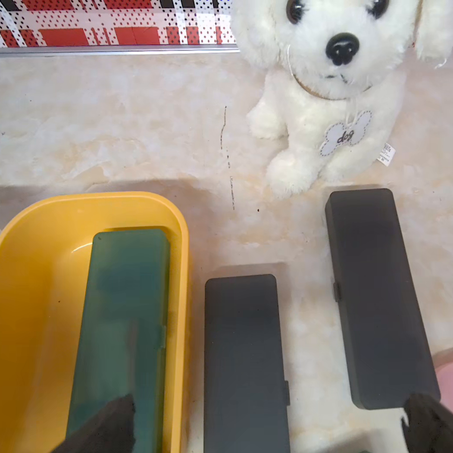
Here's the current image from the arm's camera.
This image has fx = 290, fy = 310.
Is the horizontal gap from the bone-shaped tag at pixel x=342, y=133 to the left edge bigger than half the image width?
yes

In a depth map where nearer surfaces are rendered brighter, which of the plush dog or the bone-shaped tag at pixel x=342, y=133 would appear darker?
the bone-shaped tag

